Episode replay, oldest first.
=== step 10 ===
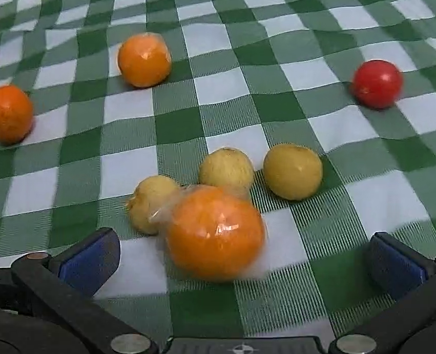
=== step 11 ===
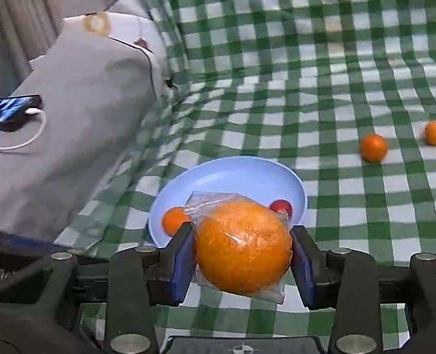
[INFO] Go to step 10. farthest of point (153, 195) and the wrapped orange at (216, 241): point (153, 195)
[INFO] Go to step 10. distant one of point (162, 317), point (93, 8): point (93, 8)
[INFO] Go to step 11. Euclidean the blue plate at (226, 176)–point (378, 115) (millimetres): 265
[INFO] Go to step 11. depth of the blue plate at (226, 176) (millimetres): 535
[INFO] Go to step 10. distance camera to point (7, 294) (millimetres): 82
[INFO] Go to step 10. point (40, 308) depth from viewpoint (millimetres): 74
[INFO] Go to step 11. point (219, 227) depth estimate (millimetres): 124
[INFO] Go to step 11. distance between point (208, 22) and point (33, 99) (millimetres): 418
